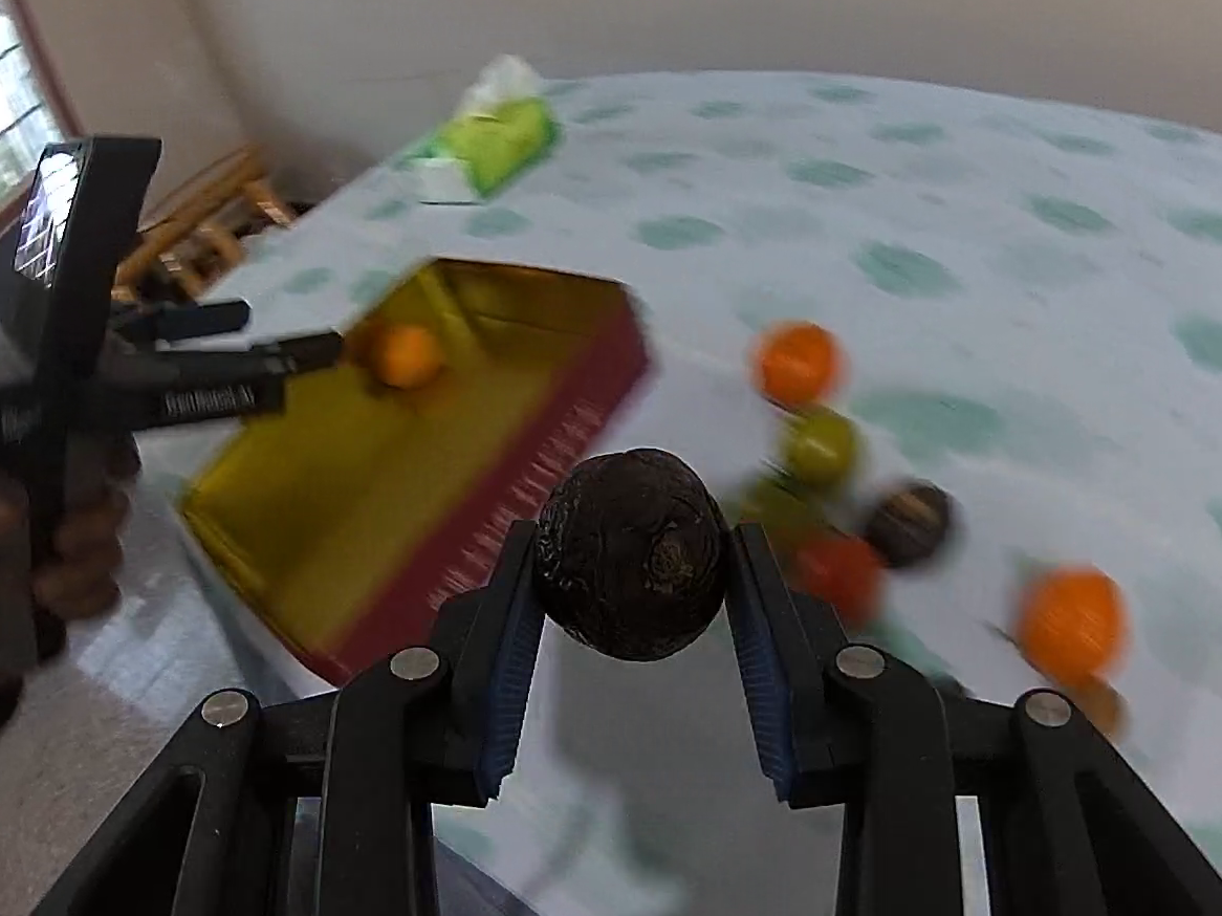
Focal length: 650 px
Pulled directly away from the camera, would the green fruit seen at (823, 446) lead the way ahead of the dark wrinkled fruit seen at (630, 573)?
Yes
Facing the camera, which way do I nudge the green fruit seen at (823, 446) so it gets nearer the dark wrinkled fruit seen at (630, 573), my left or right?
Right
Were both items moved onto the same ray from the camera without changing their distances, which would be the occluder, the dark wrinkled fruit seen at (630, 573) or the green fruit seen at (823, 446)?
The dark wrinkled fruit
If someone said the green fruit seen at (823, 446) is to the right of the dark wrinkled fruit seen at (630, 573) in this photo, would they be wrong?
No
